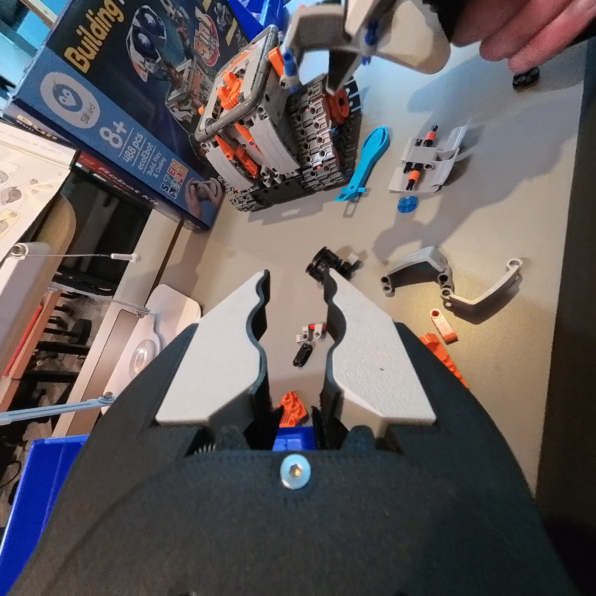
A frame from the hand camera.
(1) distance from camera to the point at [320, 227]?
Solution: 271 millimeters.
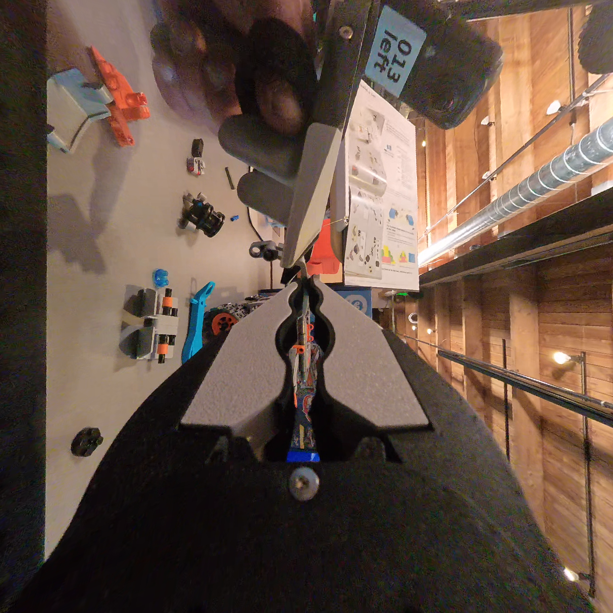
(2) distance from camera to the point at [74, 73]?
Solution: 141 millimeters.
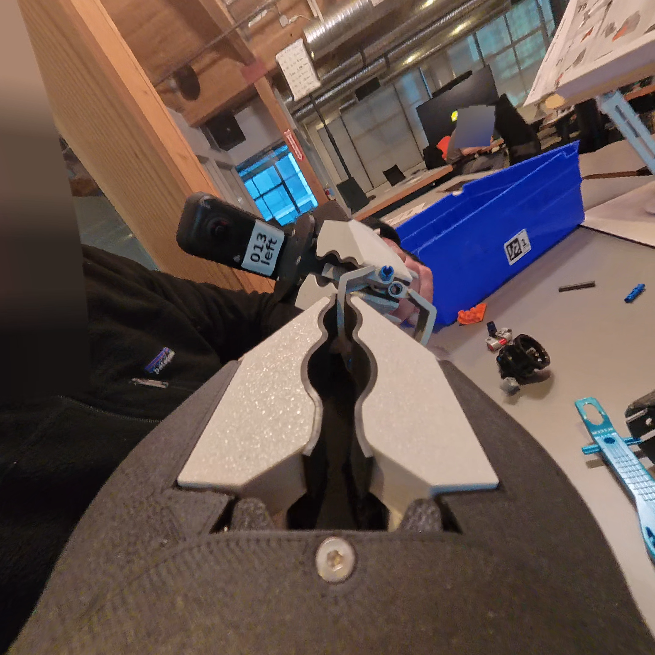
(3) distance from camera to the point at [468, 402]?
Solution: 80 millimeters.
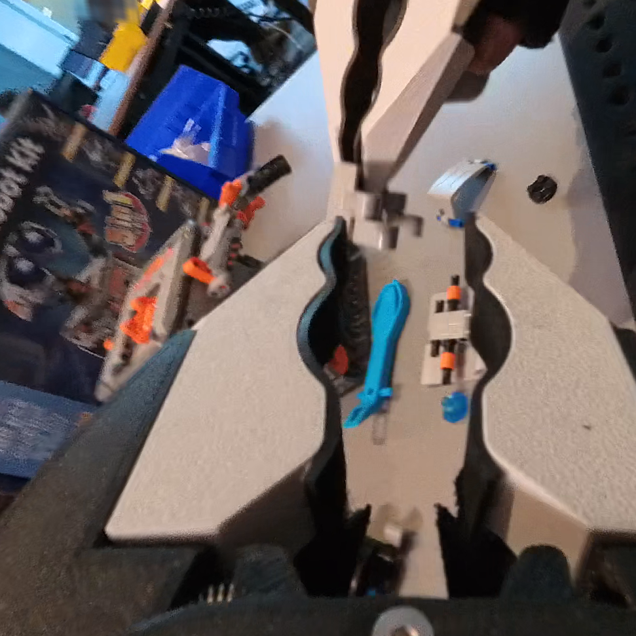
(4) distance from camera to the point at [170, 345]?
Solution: 97 millimeters.
